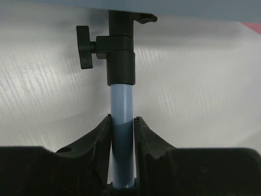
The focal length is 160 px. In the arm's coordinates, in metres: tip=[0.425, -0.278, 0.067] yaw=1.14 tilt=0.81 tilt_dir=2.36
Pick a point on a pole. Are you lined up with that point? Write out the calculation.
Pole: at (122, 102)
Spot straight below the gripper: (124, 120)
Offset right in the image ~ -0.007 m
Offset up in the image ~ 0.019 m
Image right, in the arm's axes = (cos(yaw), sin(yaw)) = (cos(1.14), sin(1.14)) = (0.418, 0.909)
Image up, in the arm's axes = (-sin(yaw), cos(yaw)) = (-0.909, 0.418)
Move = offset right * image right + offset up * image up = -0.007 * (0.418, 0.909) + 0.019 * (-0.909, 0.418) = (-0.020, 0.002) m
Target = tip + move = (0.425, -0.278) + (-0.020, 0.002) = (0.405, -0.276) m
Length of the move = sqrt((-0.020)**2 + 0.002**2) = 0.02010 m
Lined up (within 0.02 m)? 0.02010 >= 0.02, so no
